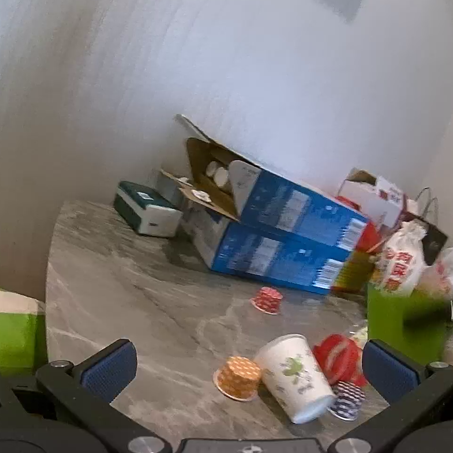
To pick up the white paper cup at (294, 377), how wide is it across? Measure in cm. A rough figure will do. 6 centimetres.
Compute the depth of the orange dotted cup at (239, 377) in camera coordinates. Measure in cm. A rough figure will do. 35 centimetres.
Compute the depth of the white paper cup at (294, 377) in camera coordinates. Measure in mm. 345 millimetres.
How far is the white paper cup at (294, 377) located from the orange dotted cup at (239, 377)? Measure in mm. 56 millimetres.
